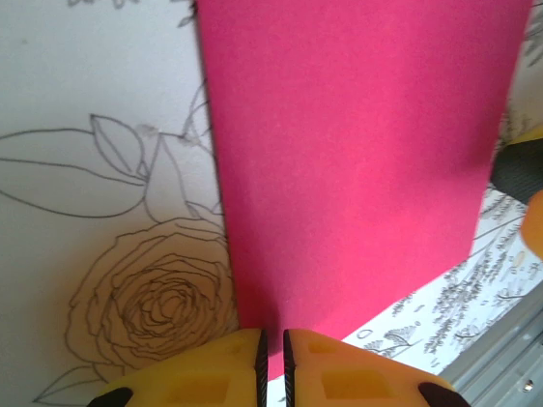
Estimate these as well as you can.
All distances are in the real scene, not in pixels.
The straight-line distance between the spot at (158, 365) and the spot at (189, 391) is 8 mm.
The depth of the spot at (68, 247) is 61 mm.
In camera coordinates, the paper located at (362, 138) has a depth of 88 mm.
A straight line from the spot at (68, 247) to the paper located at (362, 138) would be 65 mm long.
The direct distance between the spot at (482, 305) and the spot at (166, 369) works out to 161 mm.
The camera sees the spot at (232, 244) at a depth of 78 mm.
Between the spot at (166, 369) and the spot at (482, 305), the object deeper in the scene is the spot at (482, 305).
